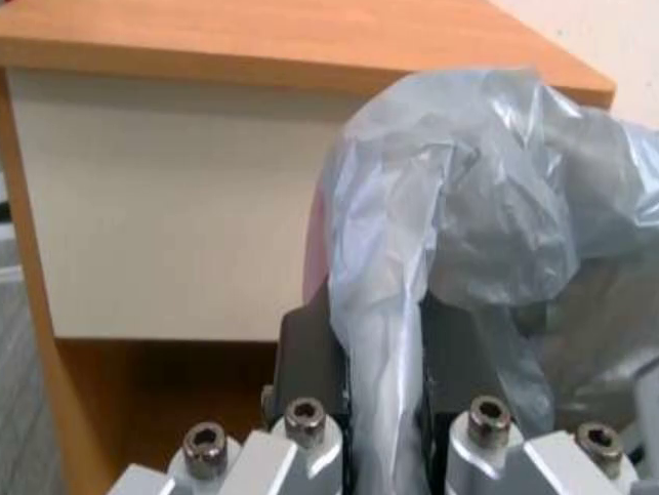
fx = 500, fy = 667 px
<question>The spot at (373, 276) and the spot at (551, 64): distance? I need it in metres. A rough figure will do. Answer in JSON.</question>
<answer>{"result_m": 0.30}</answer>
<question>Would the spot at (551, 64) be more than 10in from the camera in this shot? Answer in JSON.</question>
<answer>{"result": true}</answer>
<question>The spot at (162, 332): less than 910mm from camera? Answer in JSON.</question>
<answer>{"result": true}</answer>
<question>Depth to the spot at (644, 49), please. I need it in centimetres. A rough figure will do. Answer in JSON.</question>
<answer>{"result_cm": 70}</answer>
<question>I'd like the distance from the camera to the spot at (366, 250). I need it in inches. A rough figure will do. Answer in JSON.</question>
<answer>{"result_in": 4}</answer>
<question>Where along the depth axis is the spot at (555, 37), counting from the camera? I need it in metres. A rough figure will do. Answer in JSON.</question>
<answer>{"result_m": 0.68}</answer>
